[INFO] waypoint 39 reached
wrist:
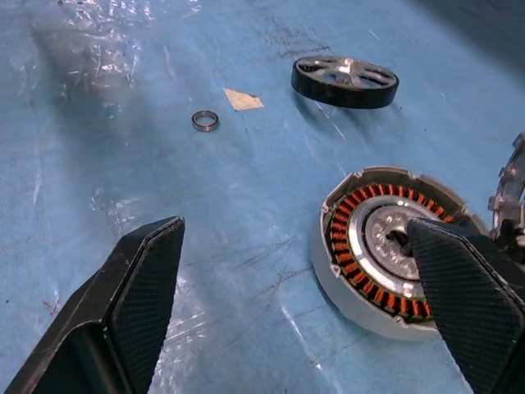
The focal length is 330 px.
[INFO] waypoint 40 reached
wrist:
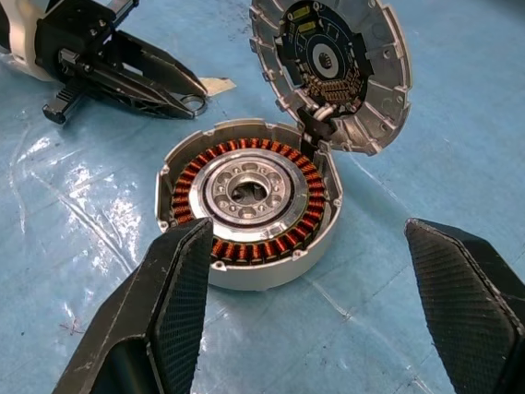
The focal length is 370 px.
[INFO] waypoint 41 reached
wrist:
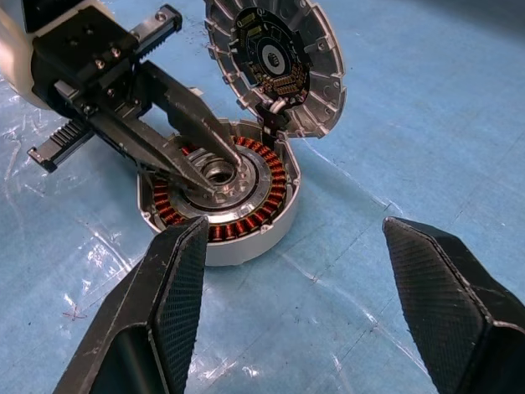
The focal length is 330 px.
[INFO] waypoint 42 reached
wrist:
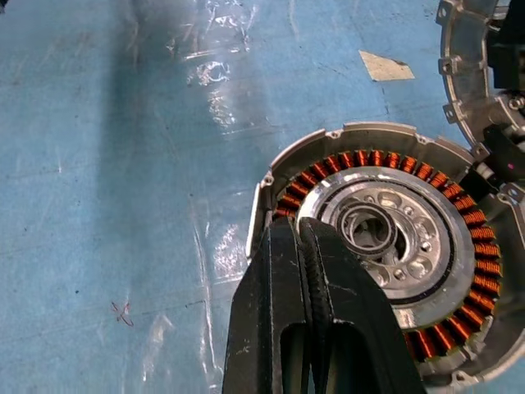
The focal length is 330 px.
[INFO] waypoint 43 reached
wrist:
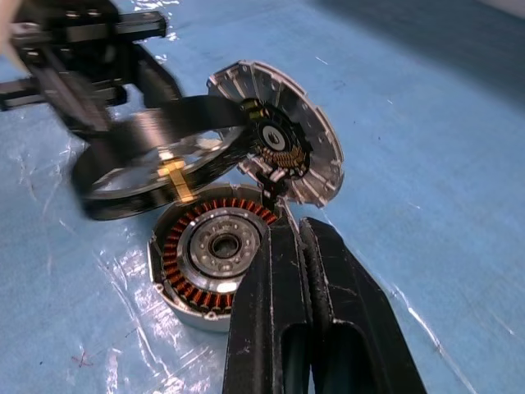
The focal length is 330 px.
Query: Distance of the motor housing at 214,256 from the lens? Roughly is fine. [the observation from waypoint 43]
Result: 196 mm
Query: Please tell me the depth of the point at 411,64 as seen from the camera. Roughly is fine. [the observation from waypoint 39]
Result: 330 mm
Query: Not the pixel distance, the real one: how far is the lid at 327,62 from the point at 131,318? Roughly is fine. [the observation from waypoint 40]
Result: 140 mm
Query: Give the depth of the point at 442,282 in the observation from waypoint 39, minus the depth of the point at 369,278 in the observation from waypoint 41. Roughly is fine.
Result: -99 mm
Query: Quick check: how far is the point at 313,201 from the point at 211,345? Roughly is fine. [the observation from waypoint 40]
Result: 84 mm
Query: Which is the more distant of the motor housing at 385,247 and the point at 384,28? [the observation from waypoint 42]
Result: the point at 384,28
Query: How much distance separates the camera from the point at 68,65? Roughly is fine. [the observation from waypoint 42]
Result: 210 mm
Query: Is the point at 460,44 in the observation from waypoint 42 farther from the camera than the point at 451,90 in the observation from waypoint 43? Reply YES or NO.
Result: NO
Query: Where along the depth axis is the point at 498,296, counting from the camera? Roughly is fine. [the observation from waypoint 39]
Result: 64 mm
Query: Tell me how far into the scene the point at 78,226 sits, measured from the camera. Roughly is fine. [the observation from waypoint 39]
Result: 183 mm
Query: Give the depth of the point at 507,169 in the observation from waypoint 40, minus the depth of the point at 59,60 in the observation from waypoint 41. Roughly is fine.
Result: 83 mm
